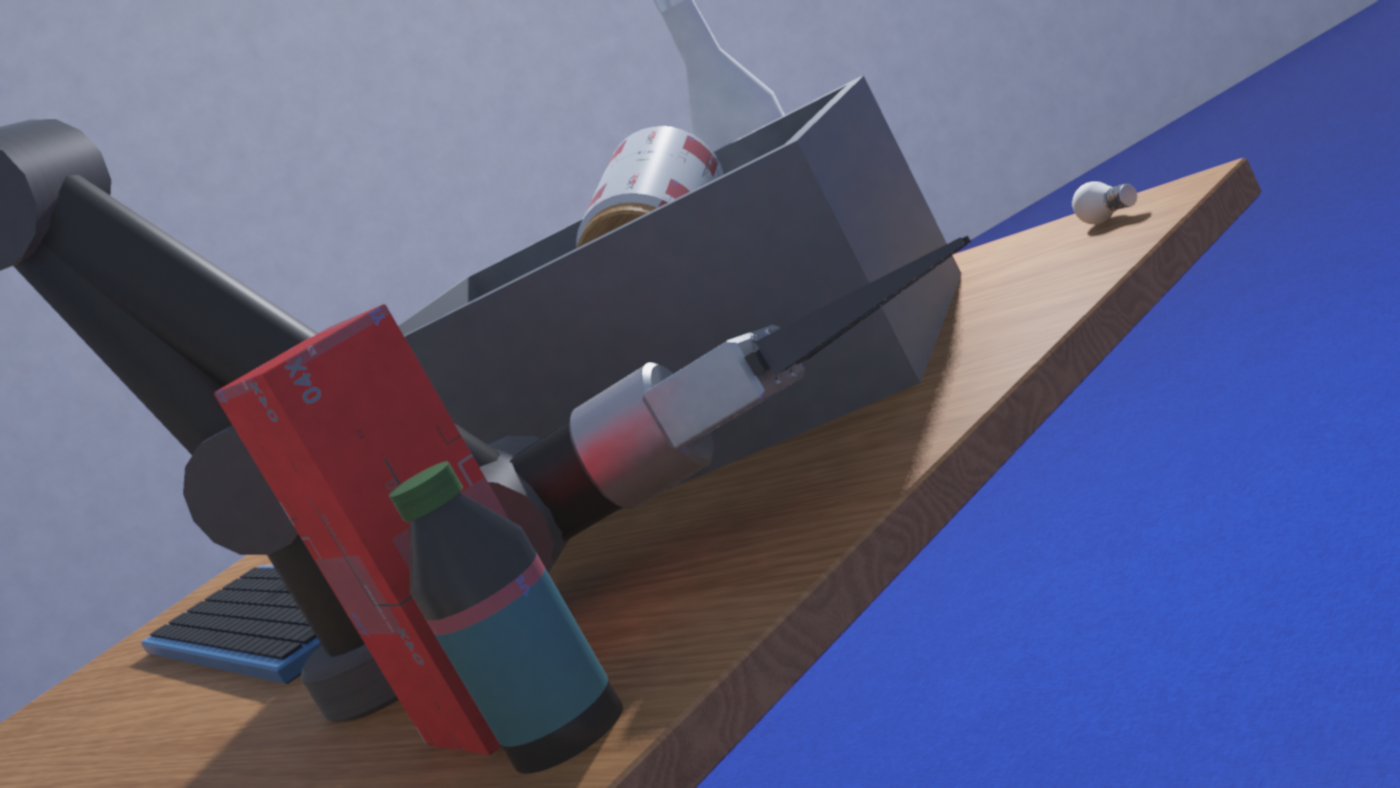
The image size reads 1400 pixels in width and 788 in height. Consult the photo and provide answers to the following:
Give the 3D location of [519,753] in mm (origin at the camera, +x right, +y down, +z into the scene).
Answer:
(-81, 161, 718)

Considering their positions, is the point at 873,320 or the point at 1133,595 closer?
the point at 873,320

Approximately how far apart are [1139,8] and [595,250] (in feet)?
14.37

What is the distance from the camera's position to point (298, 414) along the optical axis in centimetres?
73.6

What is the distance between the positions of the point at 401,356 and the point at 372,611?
12.6 cm

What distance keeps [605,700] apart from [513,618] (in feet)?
0.20

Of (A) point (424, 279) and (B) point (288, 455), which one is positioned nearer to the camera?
(B) point (288, 455)

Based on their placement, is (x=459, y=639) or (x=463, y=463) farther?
(x=463, y=463)

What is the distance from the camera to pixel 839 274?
0.99 metres

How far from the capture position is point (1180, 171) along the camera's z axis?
4357 mm

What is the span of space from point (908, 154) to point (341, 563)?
423.0 cm

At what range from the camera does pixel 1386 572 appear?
6.151 ft

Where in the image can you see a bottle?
[503,624]

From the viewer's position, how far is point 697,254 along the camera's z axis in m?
1.01

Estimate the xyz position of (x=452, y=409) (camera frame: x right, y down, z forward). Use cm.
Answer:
(-16.9, 1.1, 109.5)

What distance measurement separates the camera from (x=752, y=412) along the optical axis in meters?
1.04

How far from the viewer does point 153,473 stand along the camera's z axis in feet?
14.33

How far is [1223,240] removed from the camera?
3.52m
